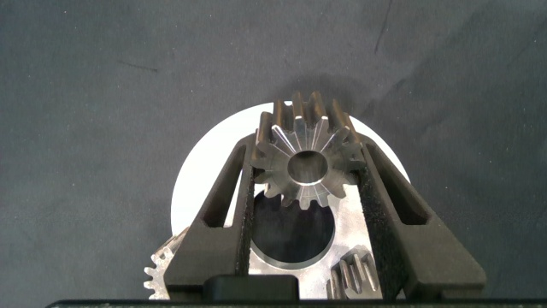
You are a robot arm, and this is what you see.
**Question:** Is it pixel (476, 234) or the larger gear @ (305, 162) that's farther from the camera?
**Answer:** Pixel (476, 234)

**Question:** How far apart, point to point, are pixel (476, 234) and the larger gear @ (305, 162) in centimeters? Round it.
**Answer:** Roughly 12 centimetres

**Question:** What's nearer the camera in this picture, pixel (494, 244) or pixel (35, 232)?
**Answer:** Pixel (494, 244)

**Question:** Depth of pixel (452, 44) from the viewer in centimeters? Round it.
**Answer:** Roughly 14 centimetres

**Question:** How far into the scene is pixel (171, 37), counting from the camera in centimeters? Round it.
**Answer:** Roughly 15 centimetres

